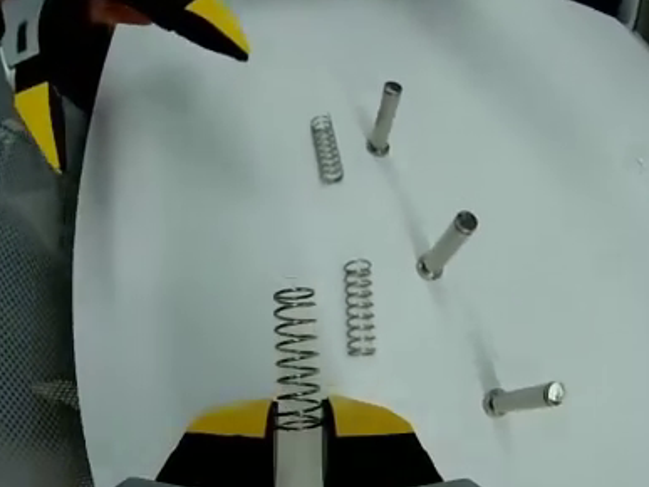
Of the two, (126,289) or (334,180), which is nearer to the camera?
(126,289)

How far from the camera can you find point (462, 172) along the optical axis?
9.83 inches

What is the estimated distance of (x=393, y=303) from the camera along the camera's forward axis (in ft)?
0.655

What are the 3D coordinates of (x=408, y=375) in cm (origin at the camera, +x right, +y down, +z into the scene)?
(4.7, 7.1, 18.1)

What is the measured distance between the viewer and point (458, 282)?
208 millimetres

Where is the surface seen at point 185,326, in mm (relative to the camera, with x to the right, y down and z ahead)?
(-77, 47, 184)

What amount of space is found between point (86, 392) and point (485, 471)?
235 mm

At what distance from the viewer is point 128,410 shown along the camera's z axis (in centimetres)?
15.9

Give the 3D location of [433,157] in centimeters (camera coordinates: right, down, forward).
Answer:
(8.3, -6.5, 25.4)

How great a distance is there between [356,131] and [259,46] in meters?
0.150

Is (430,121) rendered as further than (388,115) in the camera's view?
Yes

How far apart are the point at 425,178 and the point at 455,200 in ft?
0.087

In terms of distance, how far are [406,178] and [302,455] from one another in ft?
0.612

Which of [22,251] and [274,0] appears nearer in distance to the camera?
[22,251]

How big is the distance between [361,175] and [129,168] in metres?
0.170

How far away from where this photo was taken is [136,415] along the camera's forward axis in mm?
158

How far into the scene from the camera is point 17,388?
143 mm

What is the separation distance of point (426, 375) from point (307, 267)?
0.092 metres

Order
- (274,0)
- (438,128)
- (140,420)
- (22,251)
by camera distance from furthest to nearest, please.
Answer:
(274,0)
(438,128)
(22,251)
(140,420)

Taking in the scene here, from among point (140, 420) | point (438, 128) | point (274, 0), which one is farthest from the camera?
point (274, 0)

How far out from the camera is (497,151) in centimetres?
26.5

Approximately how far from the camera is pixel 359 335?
0.190 metres

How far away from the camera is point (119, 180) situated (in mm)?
228
